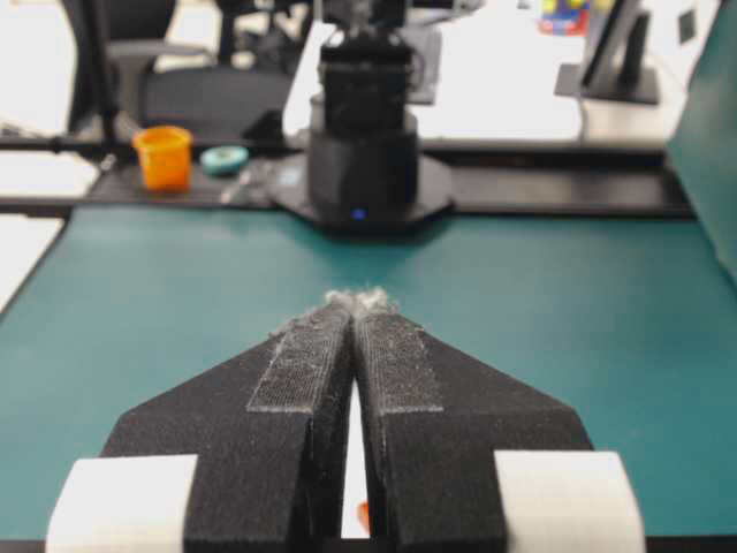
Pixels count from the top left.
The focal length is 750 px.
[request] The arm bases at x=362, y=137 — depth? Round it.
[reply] approximately 29 in
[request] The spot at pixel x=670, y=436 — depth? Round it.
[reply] approximately 21 in
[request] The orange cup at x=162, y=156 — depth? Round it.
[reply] approximately 33 in
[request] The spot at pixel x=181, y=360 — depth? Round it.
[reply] approximately 23 in
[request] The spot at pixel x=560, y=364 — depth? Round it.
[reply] approximately 24 in
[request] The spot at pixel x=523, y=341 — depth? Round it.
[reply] approximately 25 in
